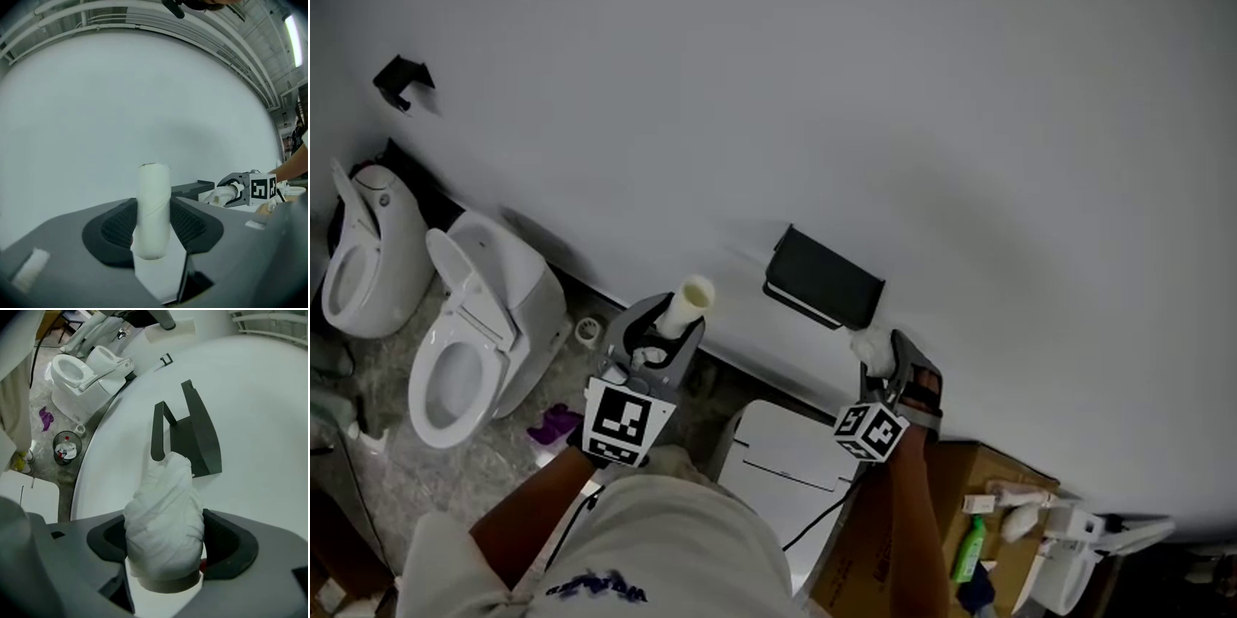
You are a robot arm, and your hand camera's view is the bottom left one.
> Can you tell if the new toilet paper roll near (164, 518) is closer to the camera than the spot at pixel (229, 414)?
yes
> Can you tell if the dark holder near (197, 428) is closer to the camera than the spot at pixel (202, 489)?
yes
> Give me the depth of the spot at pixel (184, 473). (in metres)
I'd say 0.095 metres.
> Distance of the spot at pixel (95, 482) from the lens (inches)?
17.5 inches, roughly.
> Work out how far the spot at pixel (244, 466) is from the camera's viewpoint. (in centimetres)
Approximately 10.6 centimetres.
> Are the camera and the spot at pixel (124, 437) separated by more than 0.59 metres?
no
